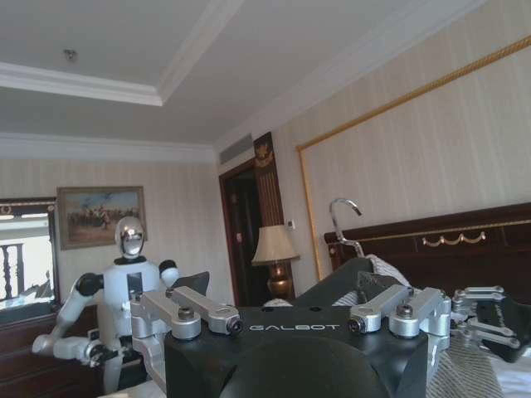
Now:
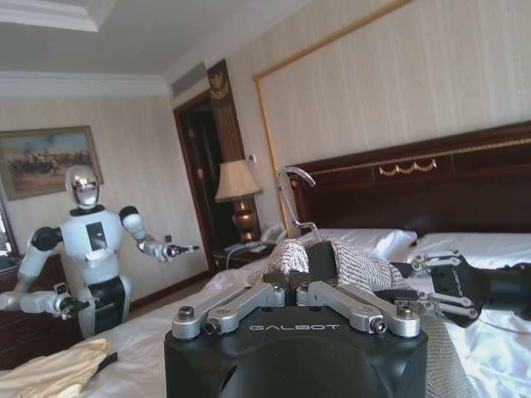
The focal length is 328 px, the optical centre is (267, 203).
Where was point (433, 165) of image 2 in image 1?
[482, 237]
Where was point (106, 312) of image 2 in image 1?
[131, 368]
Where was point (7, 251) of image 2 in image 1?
[50, 298]
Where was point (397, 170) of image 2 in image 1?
[441, 241]
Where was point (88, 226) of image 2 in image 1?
[129, 276]
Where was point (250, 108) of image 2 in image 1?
[291, 176]
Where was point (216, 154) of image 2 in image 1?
[256, 220]
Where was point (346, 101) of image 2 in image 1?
[386, 171]
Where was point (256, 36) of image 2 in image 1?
[301, 112]
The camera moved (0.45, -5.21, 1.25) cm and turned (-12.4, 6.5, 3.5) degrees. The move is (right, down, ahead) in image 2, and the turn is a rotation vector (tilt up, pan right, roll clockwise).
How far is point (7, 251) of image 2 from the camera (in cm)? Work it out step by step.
Same point in image 1: (50, 298)
Lens distortion: small
With the camera's turn undone = (50, 298) rotated by (12.4, -6.5, -3.5) degrees = (8, 244)
Parallax in y = 244 - 251 = -7 px, too small to triangulate
Estimated depth ≈ 281.3 cm
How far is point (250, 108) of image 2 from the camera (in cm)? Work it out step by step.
Same point in image 1: (291, 176)
Lens distortion: small
With the camera's turn undone = (291, 176) rotated by (12.4, -6.5, -3.5) degrees = (250, 102)
Parallax in y = 102 - 108 = -6 px, too small to triangulate
Estimated depth ≈ 292.1 cm
